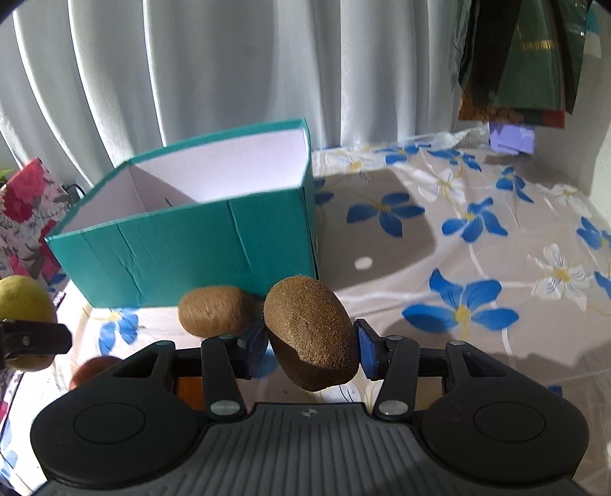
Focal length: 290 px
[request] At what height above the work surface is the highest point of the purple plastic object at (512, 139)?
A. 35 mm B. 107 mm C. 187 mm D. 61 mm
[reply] B
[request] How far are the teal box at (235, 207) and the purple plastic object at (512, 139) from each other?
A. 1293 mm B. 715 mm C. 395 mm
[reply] C
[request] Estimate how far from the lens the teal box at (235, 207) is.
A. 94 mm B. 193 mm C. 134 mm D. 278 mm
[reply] B
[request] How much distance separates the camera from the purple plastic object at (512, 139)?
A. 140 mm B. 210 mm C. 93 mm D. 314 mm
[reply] D
